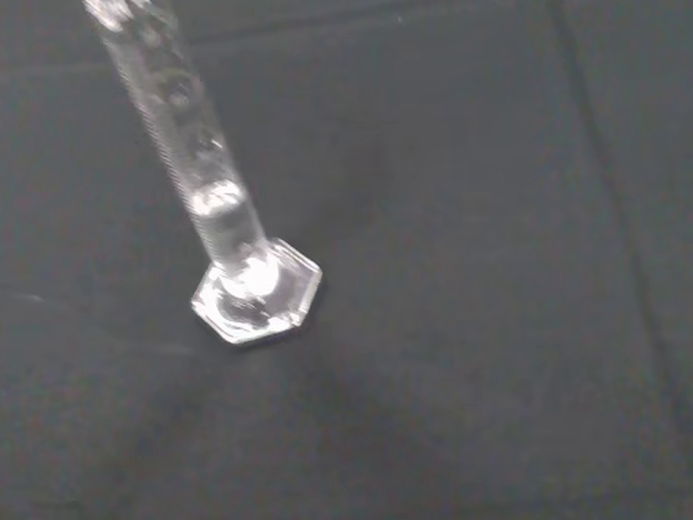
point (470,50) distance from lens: 20 inches
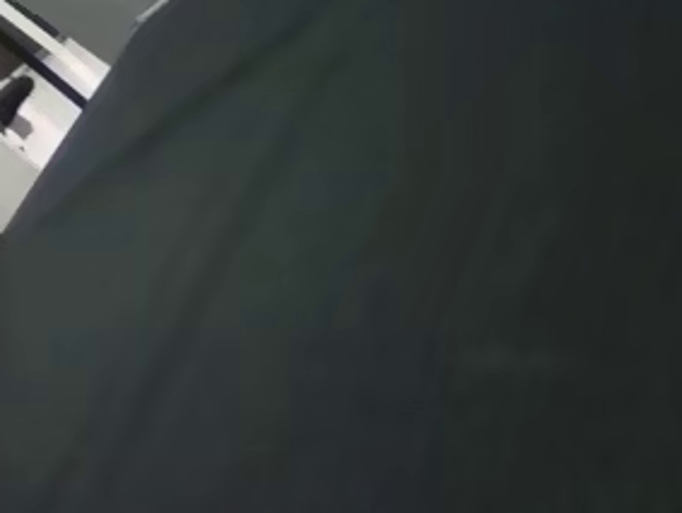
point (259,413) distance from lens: 13 inches
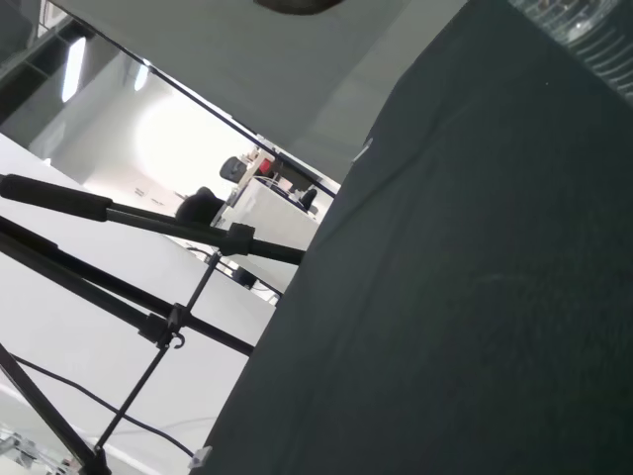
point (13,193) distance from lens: 28 inches
